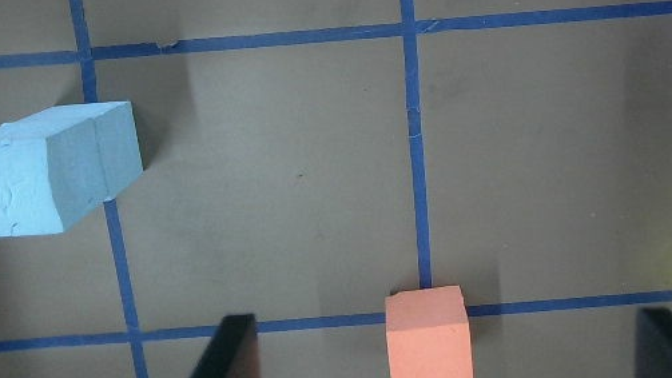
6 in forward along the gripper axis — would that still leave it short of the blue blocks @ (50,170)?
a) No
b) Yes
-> b
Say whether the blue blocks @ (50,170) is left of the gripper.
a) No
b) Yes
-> b
